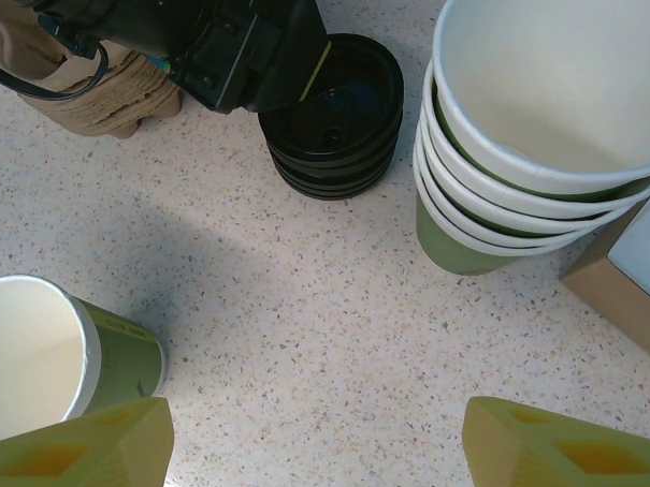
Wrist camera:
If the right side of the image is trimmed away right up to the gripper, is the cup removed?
no
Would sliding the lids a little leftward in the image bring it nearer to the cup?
yes
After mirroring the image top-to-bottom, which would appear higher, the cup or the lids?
the cup
